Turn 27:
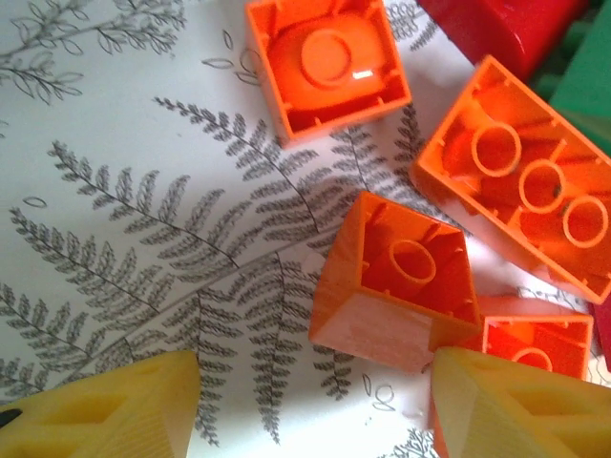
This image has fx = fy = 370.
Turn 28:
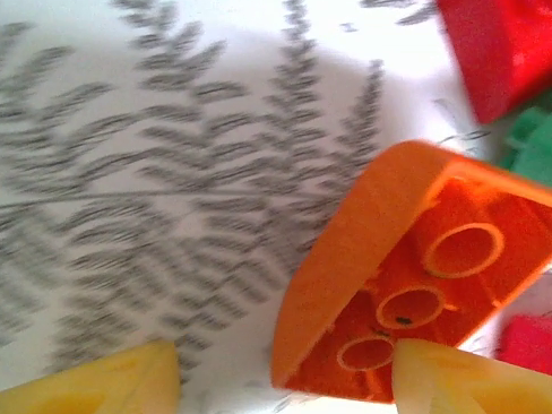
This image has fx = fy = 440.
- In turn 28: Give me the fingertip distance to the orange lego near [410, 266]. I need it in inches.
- 1.3 inches
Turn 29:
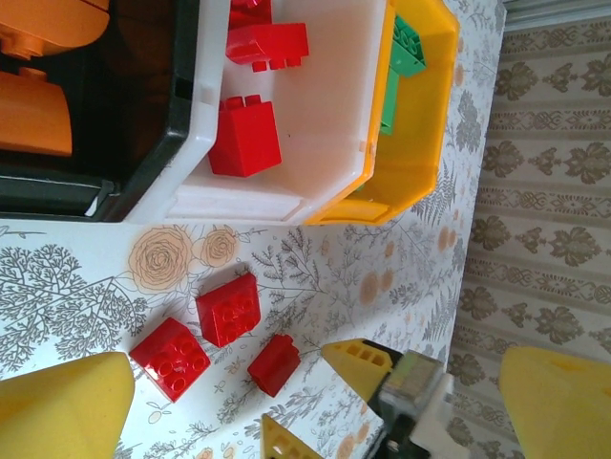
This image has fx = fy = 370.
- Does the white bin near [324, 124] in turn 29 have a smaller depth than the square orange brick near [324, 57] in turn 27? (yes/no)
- No
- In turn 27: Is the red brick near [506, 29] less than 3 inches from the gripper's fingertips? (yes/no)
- No
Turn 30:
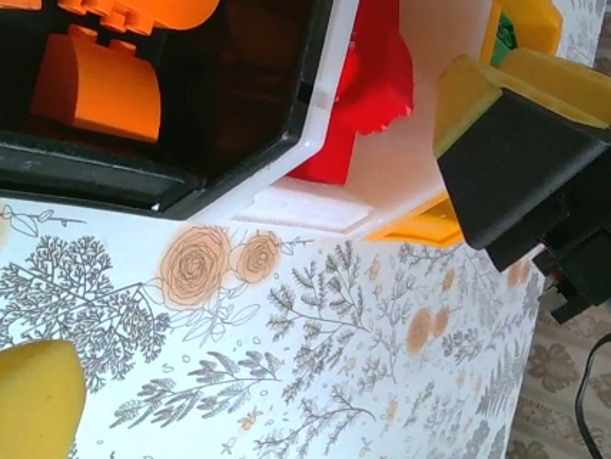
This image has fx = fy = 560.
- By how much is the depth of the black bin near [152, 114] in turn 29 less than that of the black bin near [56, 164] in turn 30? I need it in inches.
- 1.0 inches
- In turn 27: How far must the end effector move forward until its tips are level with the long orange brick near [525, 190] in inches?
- 1.0 inches
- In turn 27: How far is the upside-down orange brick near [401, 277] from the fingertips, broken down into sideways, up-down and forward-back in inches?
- Right by 0.8 inches / up by 1.0 inches / forward by 0.1 inches
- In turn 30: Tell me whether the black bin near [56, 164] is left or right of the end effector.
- Left
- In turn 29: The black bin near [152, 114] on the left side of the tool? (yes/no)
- Yes
